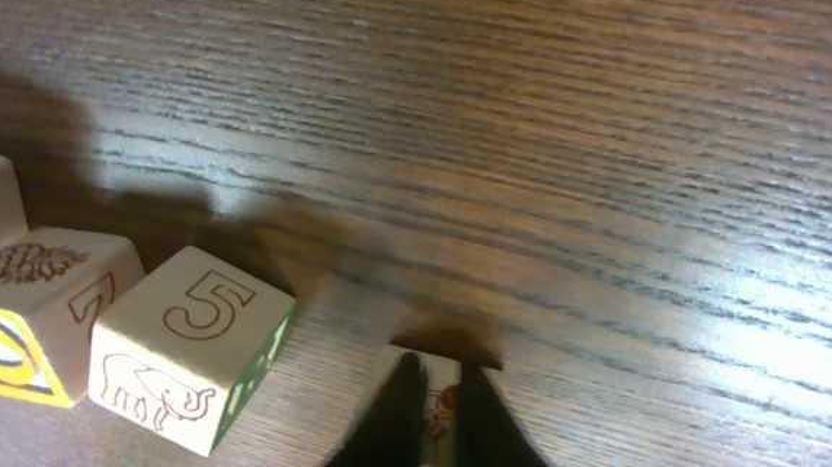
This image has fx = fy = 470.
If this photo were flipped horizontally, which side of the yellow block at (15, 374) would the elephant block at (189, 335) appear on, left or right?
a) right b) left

b) left

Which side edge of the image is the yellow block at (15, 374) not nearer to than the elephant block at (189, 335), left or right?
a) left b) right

b) right

